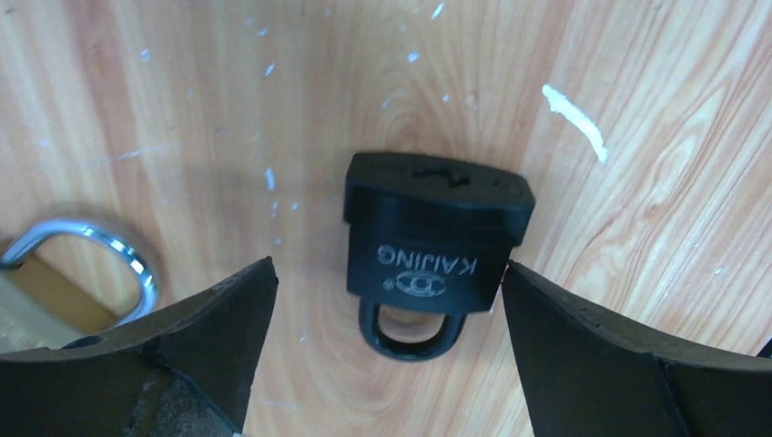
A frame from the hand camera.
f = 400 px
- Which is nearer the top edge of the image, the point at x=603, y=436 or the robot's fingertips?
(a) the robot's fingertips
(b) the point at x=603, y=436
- a
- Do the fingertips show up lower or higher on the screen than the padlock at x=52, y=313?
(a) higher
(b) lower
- a
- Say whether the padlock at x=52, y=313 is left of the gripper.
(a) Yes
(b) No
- a
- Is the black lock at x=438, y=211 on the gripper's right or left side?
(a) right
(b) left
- a
